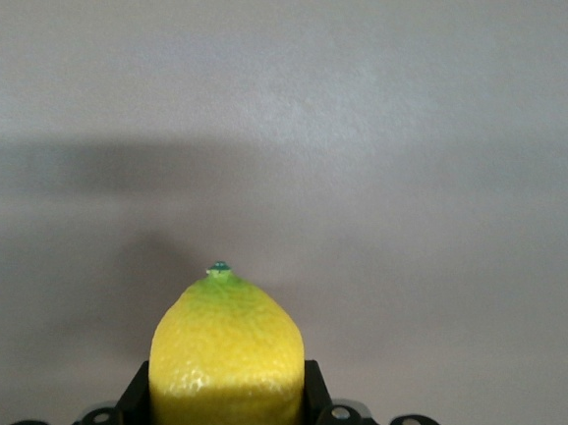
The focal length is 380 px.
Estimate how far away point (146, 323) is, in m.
0.231
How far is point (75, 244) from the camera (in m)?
0.218
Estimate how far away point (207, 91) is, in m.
0.202
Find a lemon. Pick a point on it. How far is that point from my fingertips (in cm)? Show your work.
Where the fingertips would meet: pixel (230, 375), depth ≈ 16.4 cm
Lemon: pixel (226, 357), depth ≈ 11.9 cm
Forward = object depth - fingertip depth = 11.9 - 16.4 = -4.5 cm
Right of the fingertips ≈ 0.2 cm
Down from the fingertips ≈ -2.2 cm
Straight-line distance = √(forward² + right² + down²) = √((-4.5)² + 0.2² + (-2.2)²) = 5.0 cm
